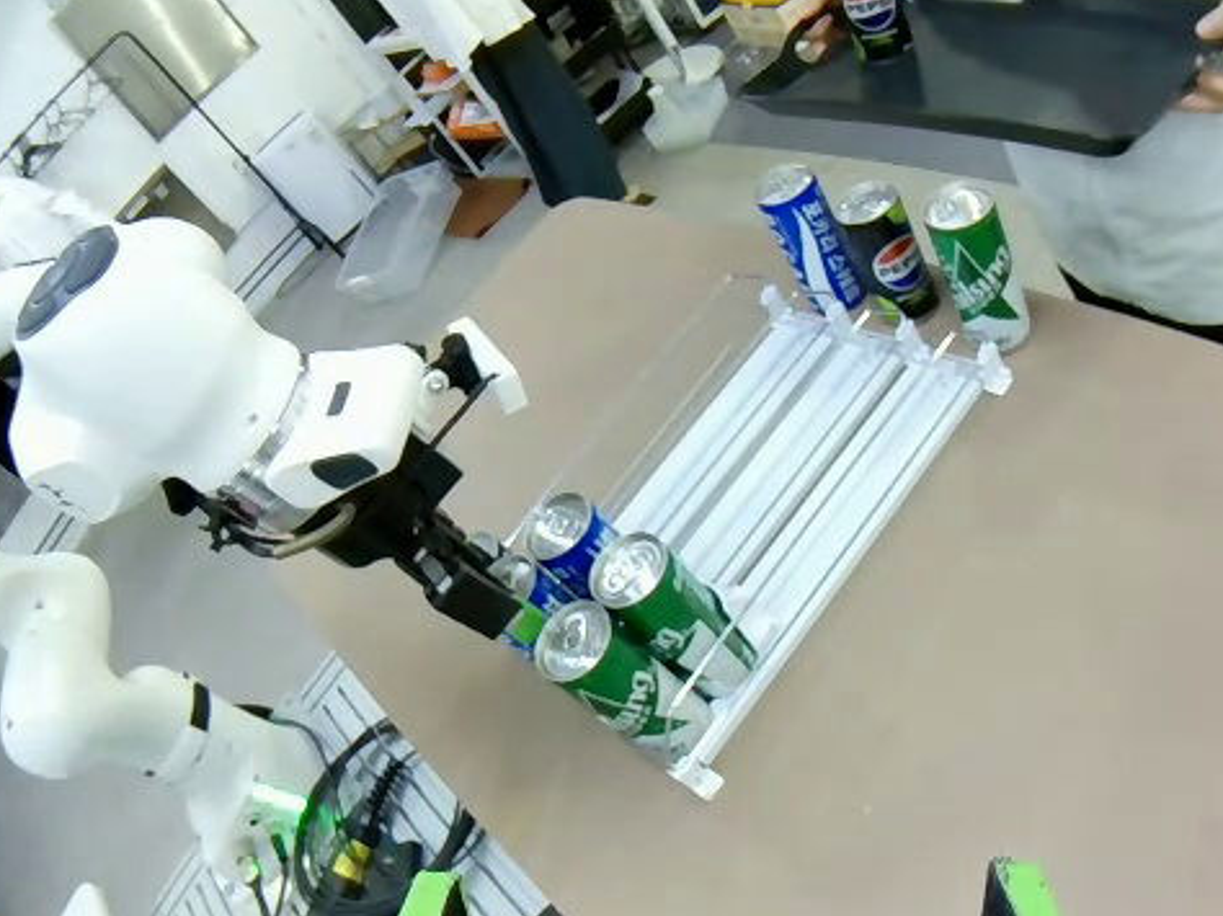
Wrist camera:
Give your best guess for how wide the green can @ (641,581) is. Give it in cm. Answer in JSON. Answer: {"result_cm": 5.0}
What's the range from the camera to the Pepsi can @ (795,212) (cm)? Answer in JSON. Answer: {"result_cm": 70.7}
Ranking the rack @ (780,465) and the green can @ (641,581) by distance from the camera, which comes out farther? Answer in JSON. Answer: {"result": "rack"}
